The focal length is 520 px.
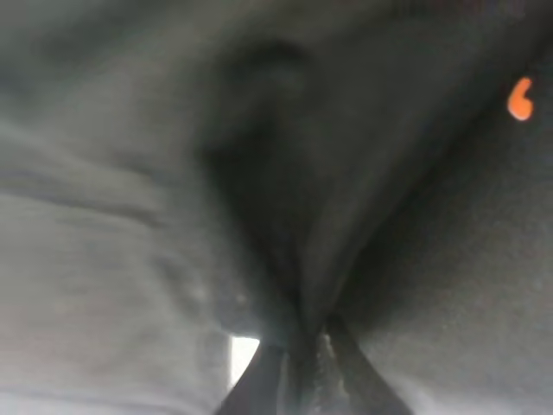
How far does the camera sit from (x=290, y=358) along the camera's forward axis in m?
0.11

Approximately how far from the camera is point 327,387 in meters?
0.10

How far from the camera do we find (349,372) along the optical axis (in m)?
0.09

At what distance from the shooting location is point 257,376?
0.306 feet

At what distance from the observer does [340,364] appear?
0.10m

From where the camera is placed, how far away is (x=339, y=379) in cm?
9.2

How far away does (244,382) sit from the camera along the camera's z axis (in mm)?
92
